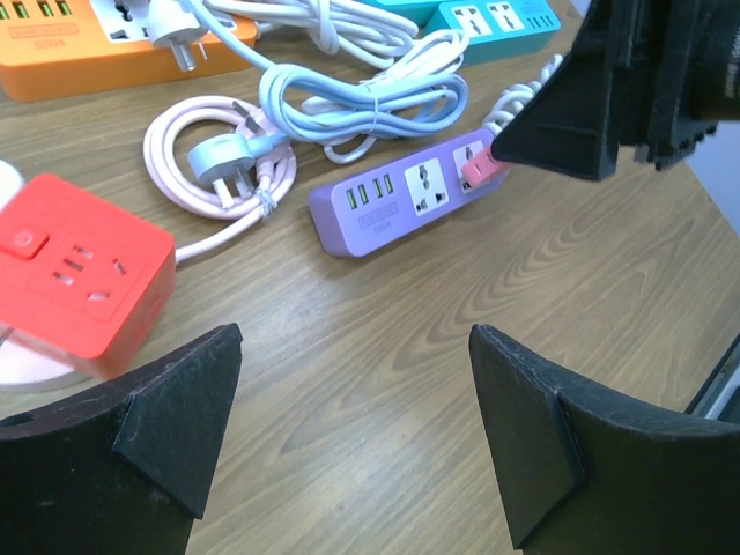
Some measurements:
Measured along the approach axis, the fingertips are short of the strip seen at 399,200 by 157 millimeters.
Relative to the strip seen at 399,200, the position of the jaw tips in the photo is lower.
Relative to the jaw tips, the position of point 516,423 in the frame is lower.
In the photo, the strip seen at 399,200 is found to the right of the gripper.
